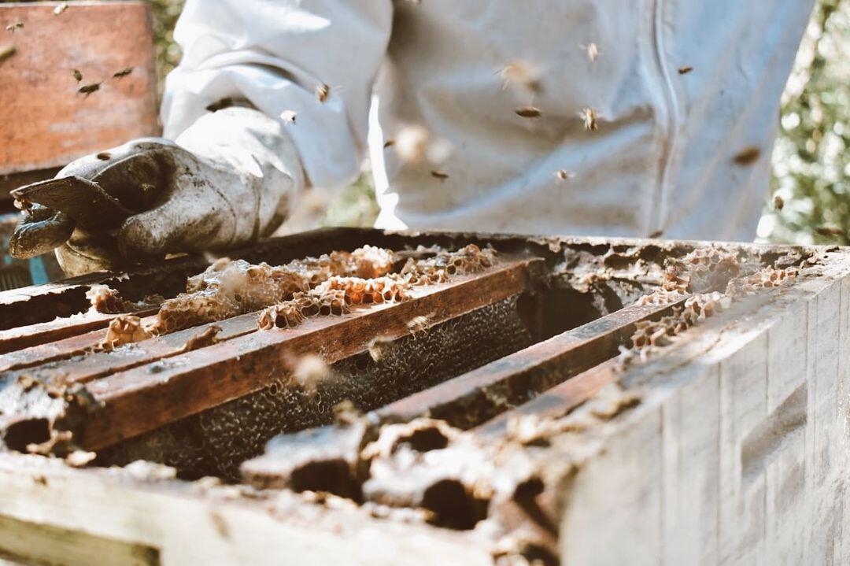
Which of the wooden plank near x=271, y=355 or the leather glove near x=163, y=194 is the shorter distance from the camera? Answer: The wooden plank.
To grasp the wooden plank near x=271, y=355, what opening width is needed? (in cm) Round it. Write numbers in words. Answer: Three centimetres.
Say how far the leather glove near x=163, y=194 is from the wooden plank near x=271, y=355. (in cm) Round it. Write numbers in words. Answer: Twenty-nine centimetres.
